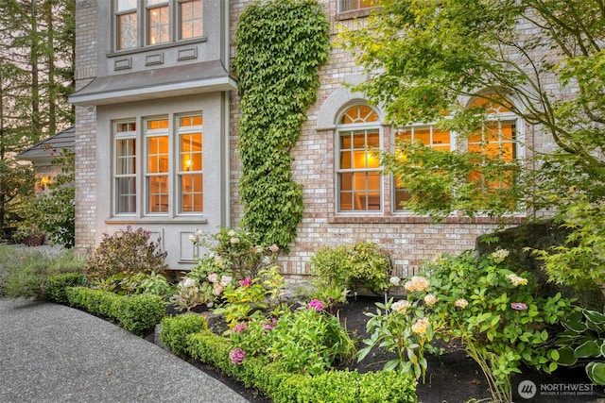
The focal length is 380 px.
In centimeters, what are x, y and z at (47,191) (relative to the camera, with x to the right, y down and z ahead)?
(-1085, -44, 1623)

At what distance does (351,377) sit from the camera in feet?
9.93

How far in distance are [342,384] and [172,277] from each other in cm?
613

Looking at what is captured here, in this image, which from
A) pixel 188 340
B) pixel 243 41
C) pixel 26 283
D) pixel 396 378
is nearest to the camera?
pixel 396 378

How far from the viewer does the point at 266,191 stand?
7414mm

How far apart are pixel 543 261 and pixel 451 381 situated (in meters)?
1.78

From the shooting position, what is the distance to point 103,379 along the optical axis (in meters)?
3.78

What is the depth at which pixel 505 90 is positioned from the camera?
4.26m

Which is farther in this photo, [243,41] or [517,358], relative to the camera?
[243,41]

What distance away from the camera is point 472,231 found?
21.2 feet

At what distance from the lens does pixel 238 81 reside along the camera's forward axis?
7.73 meters

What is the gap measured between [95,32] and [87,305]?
648cm

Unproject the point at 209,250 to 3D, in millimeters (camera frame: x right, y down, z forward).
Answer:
(-1759, 929, 7203)

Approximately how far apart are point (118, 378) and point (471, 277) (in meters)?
3.59

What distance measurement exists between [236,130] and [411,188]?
15.7 ft

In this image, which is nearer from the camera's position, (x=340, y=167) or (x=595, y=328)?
(x=595, y=328)

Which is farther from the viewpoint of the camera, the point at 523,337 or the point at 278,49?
the point at 278,49

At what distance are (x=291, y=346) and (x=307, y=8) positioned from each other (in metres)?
6.24

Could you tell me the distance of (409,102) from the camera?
375 cm

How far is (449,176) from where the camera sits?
3.86 metres

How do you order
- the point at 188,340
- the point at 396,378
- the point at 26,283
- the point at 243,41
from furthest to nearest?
the point at 243,41
the point at 26,283
the point at 188,340
the point at 396,378

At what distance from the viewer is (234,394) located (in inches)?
135

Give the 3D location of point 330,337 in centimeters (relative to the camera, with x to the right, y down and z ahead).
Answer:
(28, 139, 389)
